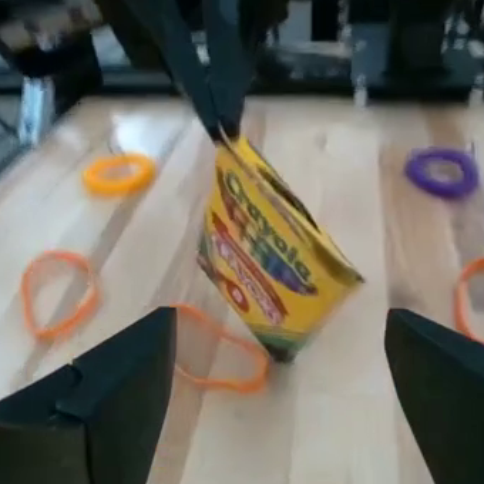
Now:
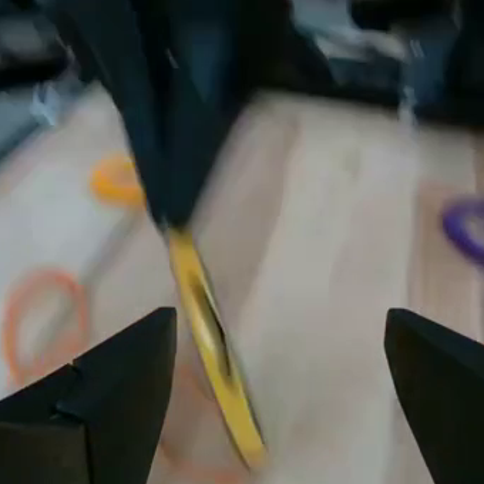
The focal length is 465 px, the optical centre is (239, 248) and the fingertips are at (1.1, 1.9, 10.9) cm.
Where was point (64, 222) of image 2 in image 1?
[64, 217]
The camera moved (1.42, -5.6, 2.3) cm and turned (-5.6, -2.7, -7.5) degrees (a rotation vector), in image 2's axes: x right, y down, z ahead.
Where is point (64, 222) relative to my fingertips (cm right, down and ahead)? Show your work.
Match in image 1: (64, 217)
Lens distortion: small
Corrected for the turn = (64, 217) rotated by (5.6, 2.7, 7.5) degrees = (95, 151)
Parallax in y = 151 - 222 = -71 px
Pixels from centre = 151 - 248 = -97 px
Depth = (focal length · move down - pixels from centre · move ahead) / parallax = (465 · (-5.6) - (-97) · 2.3) / (-71) = (-2604 - (-223.1)) / (-71) = -2380.9 / (-71) = 33.5 cm
Right of the camera = (x - centre x) · depth / focal length = (64 - 239) · 33.5 / 465 = -12.6 cm
Down from the camera = (y - centre y) · depth / focal length = (222 - 248) · 33.5 / 465 = -1.9 cm
Offset = (right, down, depth) - fingertips = (-12.6, -1.9, 33.5) - (1.1, 1.9, 10.9) = (-13.7, -3.8, 22.6) cm
Is that point where the fingertips would close? no
